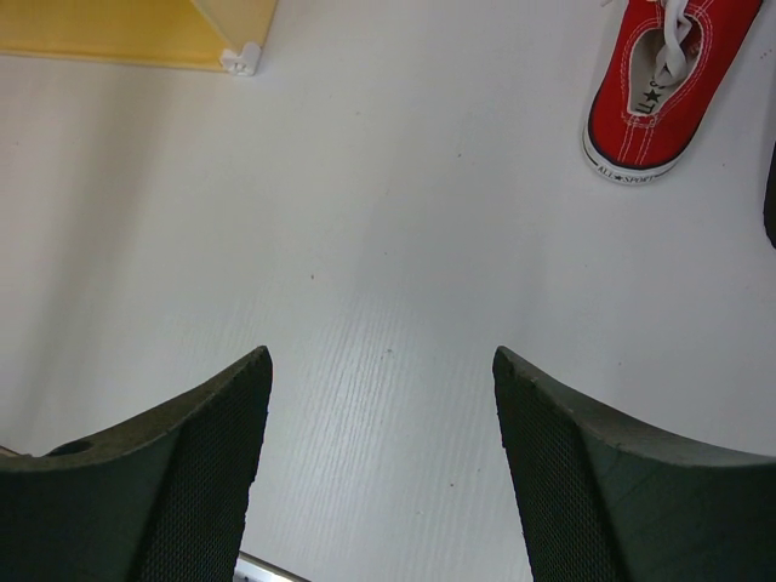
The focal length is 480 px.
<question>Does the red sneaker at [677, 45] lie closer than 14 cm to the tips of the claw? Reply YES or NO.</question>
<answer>NO.</answer>
